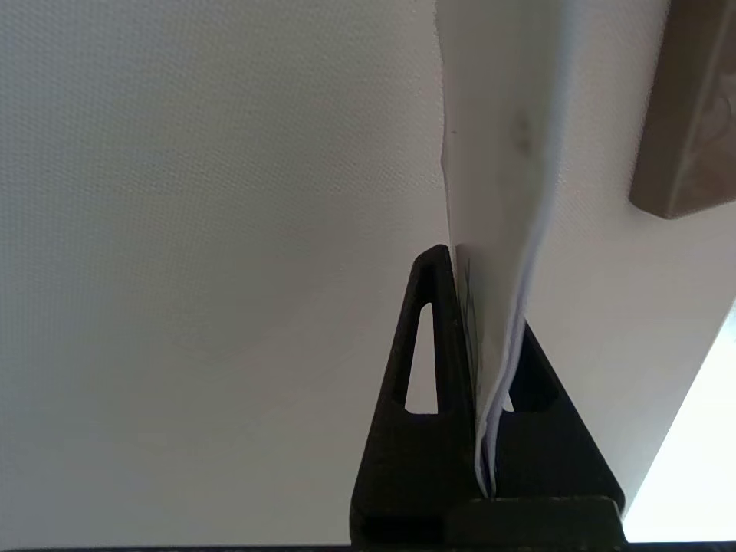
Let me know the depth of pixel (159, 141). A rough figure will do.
About 14 cm.
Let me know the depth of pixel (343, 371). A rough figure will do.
About 22 cm.
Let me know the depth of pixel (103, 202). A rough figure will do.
About 14 cm.
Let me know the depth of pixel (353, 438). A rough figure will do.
About 26 cm.
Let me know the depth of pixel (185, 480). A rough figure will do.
About 24 cm.
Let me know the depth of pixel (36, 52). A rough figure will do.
About 12 cm.
